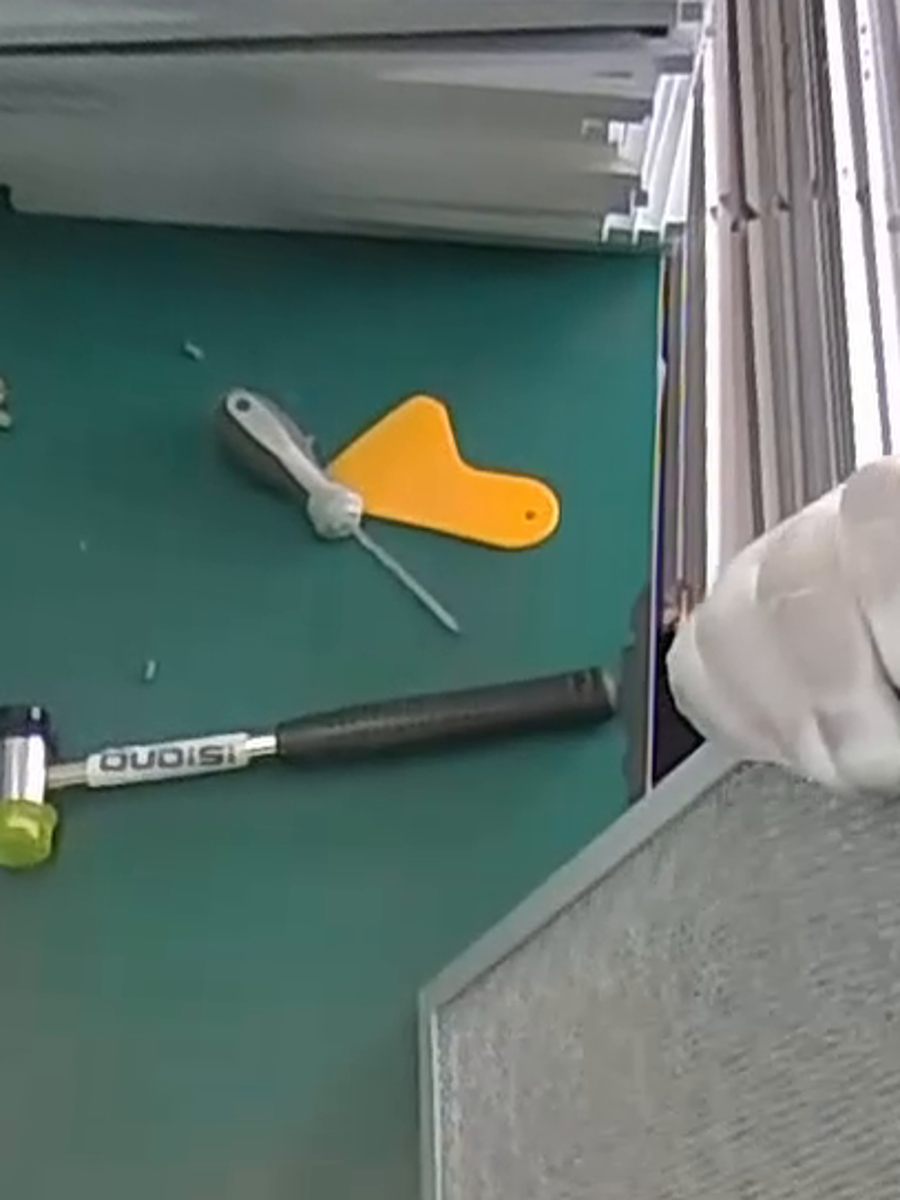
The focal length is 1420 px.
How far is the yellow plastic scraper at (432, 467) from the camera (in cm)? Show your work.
Edge pixels: (378, 418), (541, 544)
Physical span across the line of sight ~ 9.3 cm
Span in the image = sqrt((541 - 378)**2 + (544 - 418)**2) = 206 px
Depth = focal length * physical span / span in the image = 1420 * 9.3 / 206 = 64.1 cm
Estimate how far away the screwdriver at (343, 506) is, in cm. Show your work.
Edge pixels: (223, 395), (460, 633)
Physical span across the line of sight ~ 14.7 cm
Span in the image = sqrt((460 - 223)**2 + (633 - 395)**2) = 336 px
Depth = focal length * physical span / span in the image = 1420 * 14.7 / 336 = 62.1 cm
